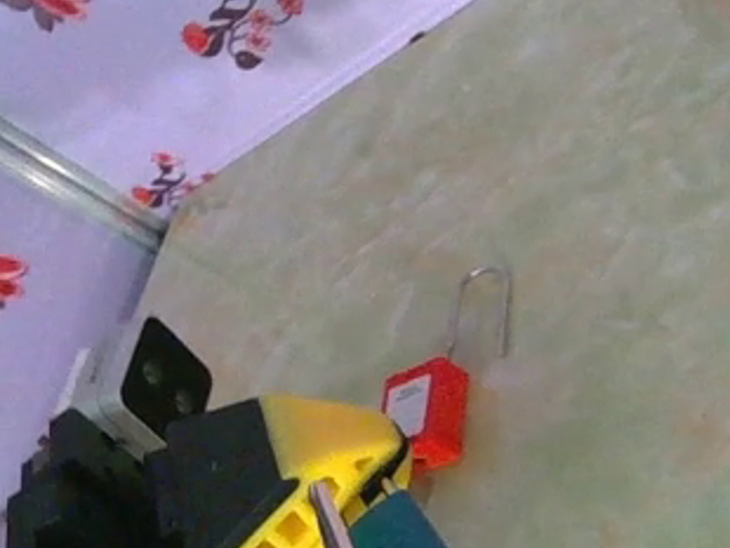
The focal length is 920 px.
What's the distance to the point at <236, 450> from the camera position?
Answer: 0.256 m
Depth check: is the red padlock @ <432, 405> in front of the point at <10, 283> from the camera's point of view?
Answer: Yep
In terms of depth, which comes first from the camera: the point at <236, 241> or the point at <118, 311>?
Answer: The point at <236, 241>
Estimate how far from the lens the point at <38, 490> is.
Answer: 0.248 m
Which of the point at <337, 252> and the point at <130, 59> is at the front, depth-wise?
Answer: The point at <337, 252>
